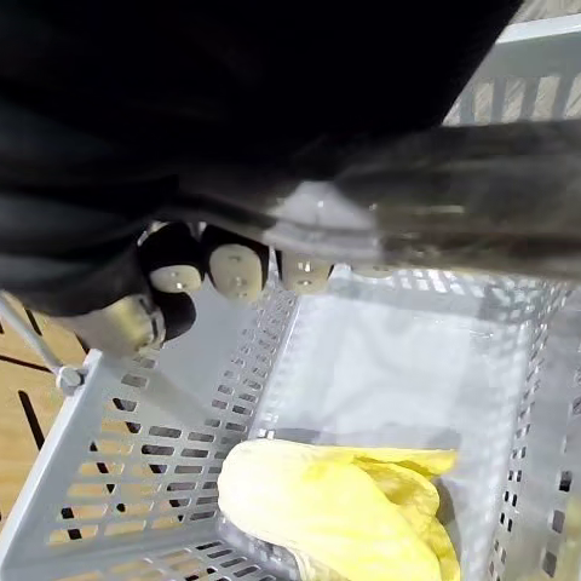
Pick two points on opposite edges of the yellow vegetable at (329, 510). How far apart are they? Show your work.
Real size ≈ 15.8 cm
Endpoints: (223, 510), (436, 510)
Size in pixels = 436 − 223 = 213 px
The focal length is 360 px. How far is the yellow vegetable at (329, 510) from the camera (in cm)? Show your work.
Depth = focal length × real size / size in pixels = 360 × 15.8 / 213 = 26.7 cm
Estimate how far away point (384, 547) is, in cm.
23.8
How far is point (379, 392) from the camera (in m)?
0.33
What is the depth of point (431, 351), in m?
0.33
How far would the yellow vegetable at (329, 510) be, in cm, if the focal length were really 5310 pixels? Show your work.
Depth = focal length × real size / size in pixels = 5310 × 15.8 / 213 = 393.9 cm
